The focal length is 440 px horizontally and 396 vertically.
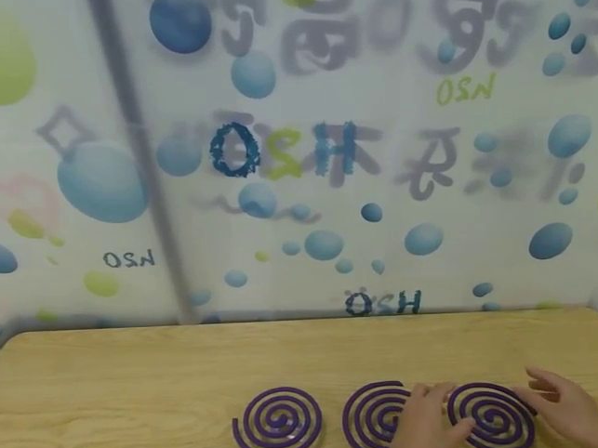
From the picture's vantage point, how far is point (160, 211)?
627mm

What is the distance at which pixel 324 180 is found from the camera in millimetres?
628

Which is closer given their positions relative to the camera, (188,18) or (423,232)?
(188,18)

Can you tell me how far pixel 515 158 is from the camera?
60.4 cm

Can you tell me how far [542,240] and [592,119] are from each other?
7.63 inches

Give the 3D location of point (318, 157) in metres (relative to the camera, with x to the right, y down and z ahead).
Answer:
(0.027, -0.100, 0.608)

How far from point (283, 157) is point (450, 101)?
226 mm

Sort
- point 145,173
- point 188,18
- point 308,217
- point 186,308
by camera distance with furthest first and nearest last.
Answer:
point 186,308 > point 308,217 > point 145,173 > point 188,18

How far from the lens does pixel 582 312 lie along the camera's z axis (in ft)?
2.364

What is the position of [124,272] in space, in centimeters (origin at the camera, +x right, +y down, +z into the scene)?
(-27.4, 8.5, 68.6)

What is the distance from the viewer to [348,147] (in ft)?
1.975

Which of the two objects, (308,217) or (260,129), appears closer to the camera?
(260,129)

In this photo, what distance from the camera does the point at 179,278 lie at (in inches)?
27.50

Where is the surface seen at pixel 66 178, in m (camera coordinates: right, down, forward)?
(-0.313, -0.068, 0.592)

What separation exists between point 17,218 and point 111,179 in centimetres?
17.6

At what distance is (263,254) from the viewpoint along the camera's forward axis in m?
0.700

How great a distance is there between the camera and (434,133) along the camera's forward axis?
58.8 centimetres

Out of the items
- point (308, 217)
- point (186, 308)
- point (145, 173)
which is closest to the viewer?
point (145, 173)

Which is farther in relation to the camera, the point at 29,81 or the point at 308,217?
the point at 308,217

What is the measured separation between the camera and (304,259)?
701 millimetres

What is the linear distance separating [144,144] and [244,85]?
0.152m

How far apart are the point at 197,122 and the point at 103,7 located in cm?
16.7

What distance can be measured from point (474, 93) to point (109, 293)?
24.83 inches
